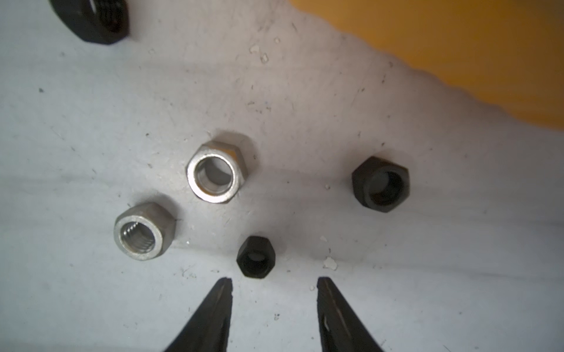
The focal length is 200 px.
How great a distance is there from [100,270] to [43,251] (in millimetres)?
33

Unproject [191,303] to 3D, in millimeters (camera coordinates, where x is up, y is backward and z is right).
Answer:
(-73, -121, -52)

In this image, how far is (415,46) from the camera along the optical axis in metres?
0.081

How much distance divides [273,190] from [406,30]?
85 millimetres

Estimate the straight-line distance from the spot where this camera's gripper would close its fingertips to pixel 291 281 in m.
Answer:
0.023

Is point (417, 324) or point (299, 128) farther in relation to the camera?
point (417, 324)

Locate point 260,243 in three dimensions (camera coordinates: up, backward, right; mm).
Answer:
(-33, -103, -8)

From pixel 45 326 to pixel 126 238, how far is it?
10.4cm

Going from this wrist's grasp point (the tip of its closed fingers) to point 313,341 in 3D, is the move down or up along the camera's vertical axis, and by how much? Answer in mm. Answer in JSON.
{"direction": "down", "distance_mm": 50}

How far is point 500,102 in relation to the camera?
8.7 centimetres

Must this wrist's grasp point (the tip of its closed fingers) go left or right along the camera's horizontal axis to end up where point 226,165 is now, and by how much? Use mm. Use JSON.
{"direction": "left", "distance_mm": 24}

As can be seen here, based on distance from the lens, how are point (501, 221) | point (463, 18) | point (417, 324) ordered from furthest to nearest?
point (417, 324), point (501, 221), point (463, 18)

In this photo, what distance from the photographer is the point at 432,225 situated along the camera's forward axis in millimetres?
104

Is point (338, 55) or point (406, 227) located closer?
point (338, 55)

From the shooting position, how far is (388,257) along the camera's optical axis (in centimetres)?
11.0

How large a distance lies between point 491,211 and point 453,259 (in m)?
0.030

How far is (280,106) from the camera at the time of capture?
0.293 ft

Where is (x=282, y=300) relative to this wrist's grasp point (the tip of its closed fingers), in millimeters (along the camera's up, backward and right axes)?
(-20, -24, 4)

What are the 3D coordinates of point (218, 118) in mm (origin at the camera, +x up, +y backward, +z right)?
(25, -91, -26)

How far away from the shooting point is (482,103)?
87 mm

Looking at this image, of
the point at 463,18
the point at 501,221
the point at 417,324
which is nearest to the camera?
the point at 463,18

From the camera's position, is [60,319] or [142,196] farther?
[60,319]

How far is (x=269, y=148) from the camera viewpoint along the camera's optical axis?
9.4cm

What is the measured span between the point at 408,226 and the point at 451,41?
80 mm

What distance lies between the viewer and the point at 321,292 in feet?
0.295

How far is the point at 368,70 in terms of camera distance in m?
0.085

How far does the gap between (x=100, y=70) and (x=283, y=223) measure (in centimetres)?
10.7
